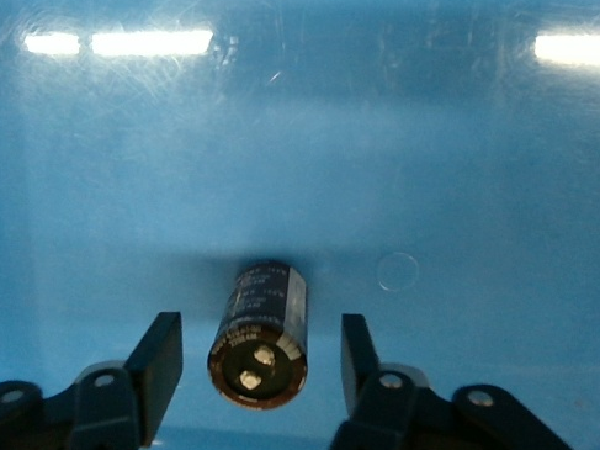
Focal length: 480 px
To fit around the capacitor, the fingers should spread 2.8 centimeters.
A ruler laid along the capacitor would read about 5.1 centimeters.
Measured point to point, the blue tray at column 446, row 183 and the capacitor at column 260, row 333 are 8.6 centimeters apart.
